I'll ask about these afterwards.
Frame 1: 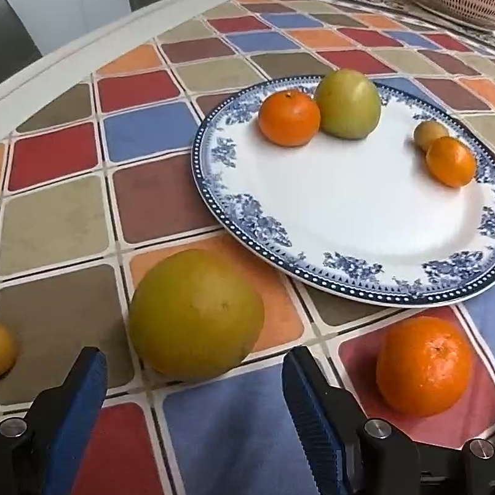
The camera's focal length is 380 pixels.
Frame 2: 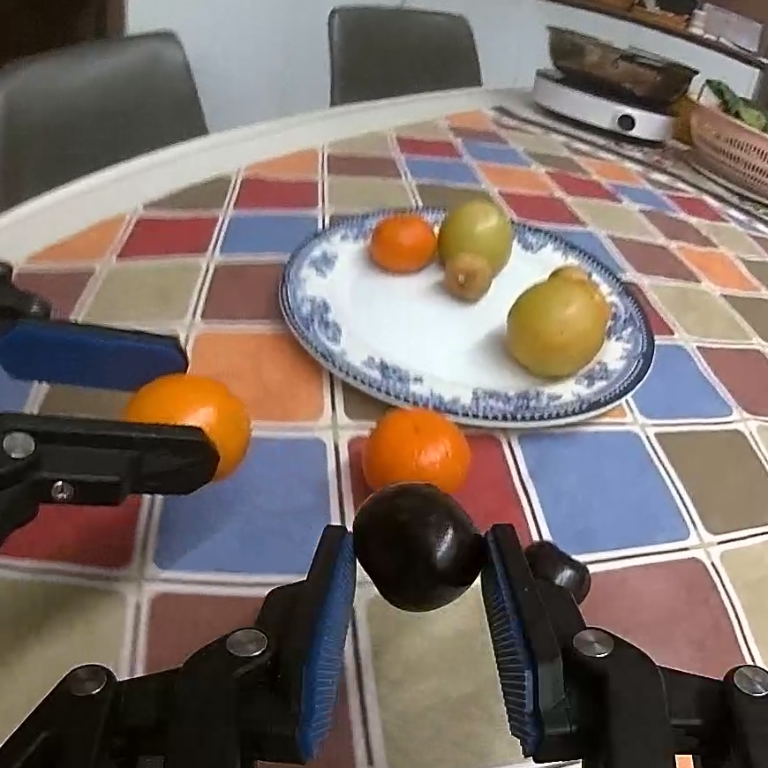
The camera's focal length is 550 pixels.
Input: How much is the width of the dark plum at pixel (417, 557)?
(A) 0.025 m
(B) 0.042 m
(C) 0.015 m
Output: A
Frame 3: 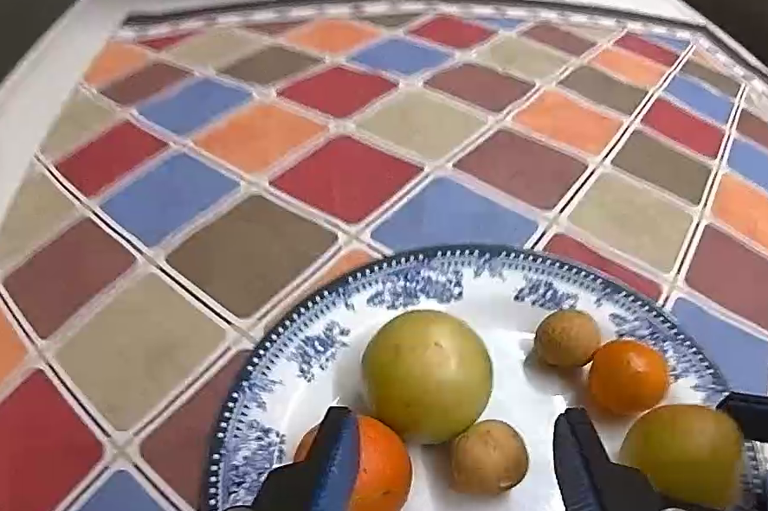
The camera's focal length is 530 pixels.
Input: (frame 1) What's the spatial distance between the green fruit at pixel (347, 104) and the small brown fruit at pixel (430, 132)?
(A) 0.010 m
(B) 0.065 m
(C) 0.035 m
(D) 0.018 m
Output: B
